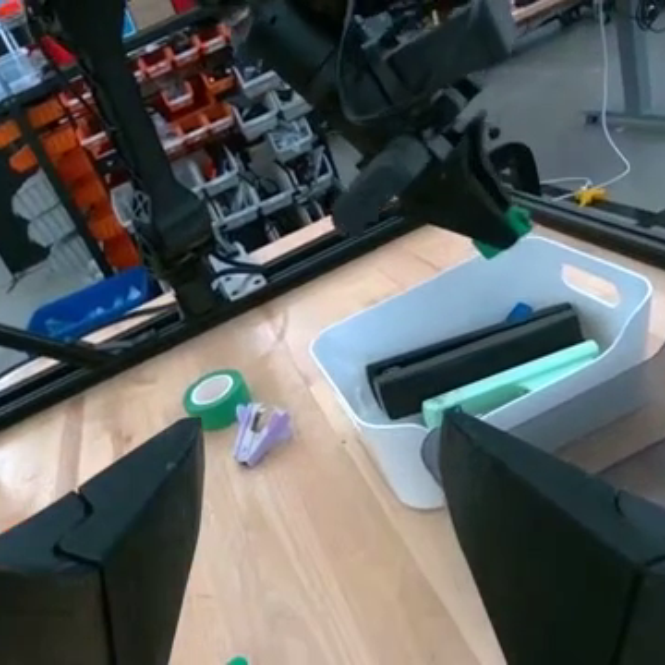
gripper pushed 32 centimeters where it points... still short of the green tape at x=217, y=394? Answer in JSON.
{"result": true}
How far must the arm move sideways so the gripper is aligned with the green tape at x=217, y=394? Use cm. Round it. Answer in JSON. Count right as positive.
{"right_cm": -5}
